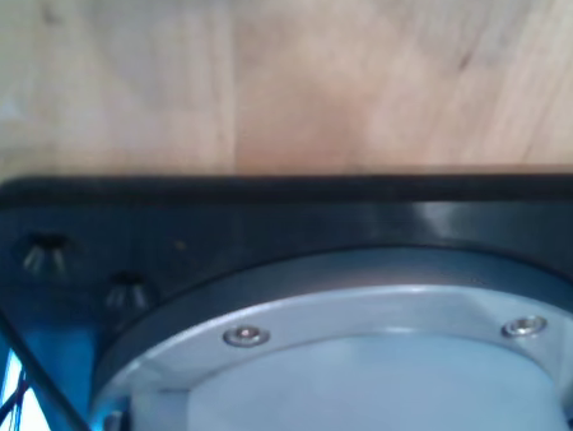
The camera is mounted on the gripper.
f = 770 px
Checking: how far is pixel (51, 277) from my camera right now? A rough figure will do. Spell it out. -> fourteen centimetres
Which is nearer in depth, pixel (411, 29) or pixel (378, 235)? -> pixel (411, 29)
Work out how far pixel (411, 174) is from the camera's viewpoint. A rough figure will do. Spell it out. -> thirteen centimetres
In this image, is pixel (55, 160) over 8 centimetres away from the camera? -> yep
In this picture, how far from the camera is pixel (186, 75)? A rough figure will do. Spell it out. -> eleven centimetres
